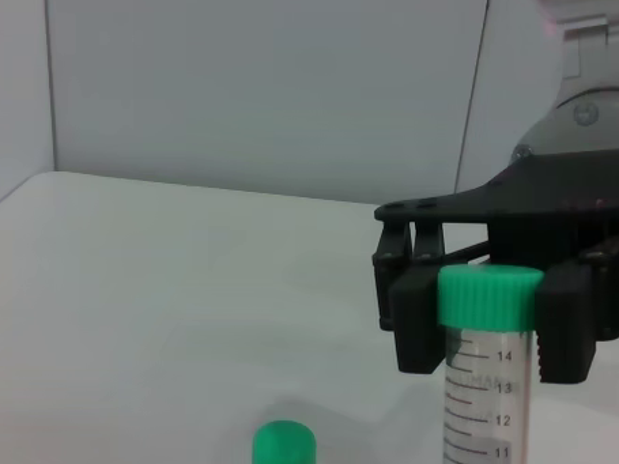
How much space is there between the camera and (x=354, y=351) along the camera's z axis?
0.53 m

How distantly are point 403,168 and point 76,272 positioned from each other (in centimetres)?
31.3

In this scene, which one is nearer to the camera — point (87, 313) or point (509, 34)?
point (87, 313)

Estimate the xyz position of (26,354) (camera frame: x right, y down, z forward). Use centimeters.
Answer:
(-17.0, 7.4, 49.0)

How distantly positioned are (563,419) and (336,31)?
0.37m

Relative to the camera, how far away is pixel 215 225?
686 millimetres

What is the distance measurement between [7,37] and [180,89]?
0.499 ft

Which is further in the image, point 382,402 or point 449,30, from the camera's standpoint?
point 449,30

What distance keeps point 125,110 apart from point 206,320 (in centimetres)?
27.9

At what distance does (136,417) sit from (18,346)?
10.1 centimetres

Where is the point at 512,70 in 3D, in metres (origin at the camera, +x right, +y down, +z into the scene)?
(0.169, -0.135, 0.712)

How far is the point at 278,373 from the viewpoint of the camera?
500mm

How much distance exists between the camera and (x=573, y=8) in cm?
33.5

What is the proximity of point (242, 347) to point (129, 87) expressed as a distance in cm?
32.0

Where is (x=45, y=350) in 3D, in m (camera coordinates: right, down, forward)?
(-0.161, 0.072, 0.497)

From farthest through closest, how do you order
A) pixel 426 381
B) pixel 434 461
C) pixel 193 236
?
pixel 193 236, pixel 426 381, pixel 434 461

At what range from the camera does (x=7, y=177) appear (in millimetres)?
684

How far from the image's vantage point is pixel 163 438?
43.4cm

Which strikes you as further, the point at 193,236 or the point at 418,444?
the point at 193,236

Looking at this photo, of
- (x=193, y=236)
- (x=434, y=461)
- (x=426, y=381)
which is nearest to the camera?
(x=434, y=461)

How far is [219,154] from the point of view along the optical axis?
75.8 cm

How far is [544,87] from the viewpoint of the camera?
71.6cm

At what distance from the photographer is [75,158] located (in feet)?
2.52
